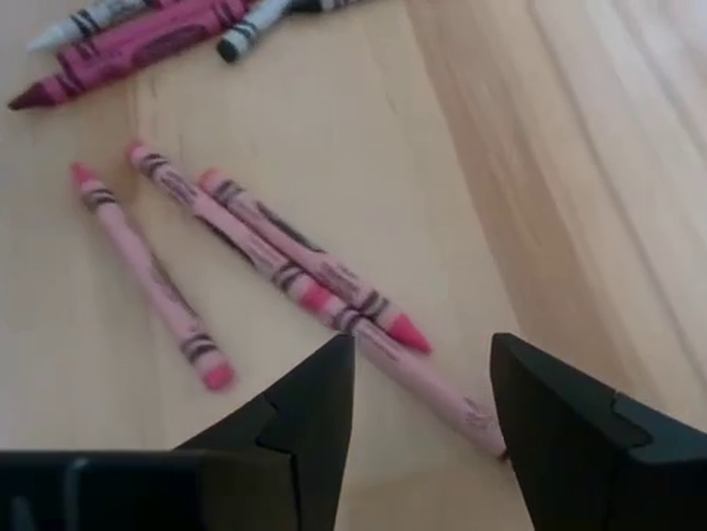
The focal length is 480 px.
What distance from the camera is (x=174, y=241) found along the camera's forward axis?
0.521 ft

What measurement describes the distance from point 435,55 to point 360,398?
5.23 inches

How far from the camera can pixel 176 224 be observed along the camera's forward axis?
161mm

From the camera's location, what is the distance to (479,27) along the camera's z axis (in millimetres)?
190

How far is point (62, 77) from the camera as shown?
173 mm

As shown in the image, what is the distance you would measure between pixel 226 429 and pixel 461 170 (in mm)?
130

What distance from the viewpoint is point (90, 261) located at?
0.515 ft

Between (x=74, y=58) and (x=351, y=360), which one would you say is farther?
(x=74, y=58)

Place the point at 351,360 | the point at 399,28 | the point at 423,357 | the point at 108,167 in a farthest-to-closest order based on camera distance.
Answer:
the point at 399,28 → the point at 108,167 → the point at 423,357 → the point at 351,360

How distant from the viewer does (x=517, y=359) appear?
0.292ft

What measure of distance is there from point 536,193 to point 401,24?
0.09 meters

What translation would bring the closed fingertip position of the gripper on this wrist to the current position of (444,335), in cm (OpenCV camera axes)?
(1.1, 0.3, 3.9)

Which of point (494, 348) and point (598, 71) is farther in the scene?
point (598, 71)

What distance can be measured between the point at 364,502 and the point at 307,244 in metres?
0.08

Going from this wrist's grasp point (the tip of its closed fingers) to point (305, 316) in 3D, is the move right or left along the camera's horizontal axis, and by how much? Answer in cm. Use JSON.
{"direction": "left", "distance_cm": 3.2}

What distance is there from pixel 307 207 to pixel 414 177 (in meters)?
0.04

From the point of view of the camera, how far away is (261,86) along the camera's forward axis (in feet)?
0.59

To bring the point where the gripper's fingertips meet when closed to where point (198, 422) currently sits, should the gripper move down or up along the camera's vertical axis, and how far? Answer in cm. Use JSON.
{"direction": "down", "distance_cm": 2.6}

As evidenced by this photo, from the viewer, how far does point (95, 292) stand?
0.502 feet

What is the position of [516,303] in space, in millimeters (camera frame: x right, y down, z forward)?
(53, 12, 150)

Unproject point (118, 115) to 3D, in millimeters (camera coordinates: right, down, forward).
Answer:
(-84, -54, 176)

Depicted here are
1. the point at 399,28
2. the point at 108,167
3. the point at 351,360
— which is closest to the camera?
the point at 351,360

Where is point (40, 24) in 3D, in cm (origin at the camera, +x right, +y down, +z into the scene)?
(-12.0, -9.3, 19.1)

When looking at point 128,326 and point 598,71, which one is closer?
point 128,326

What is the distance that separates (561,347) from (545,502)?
7.5cm

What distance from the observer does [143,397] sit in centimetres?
14.2

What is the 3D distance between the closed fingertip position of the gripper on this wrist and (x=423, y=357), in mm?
38
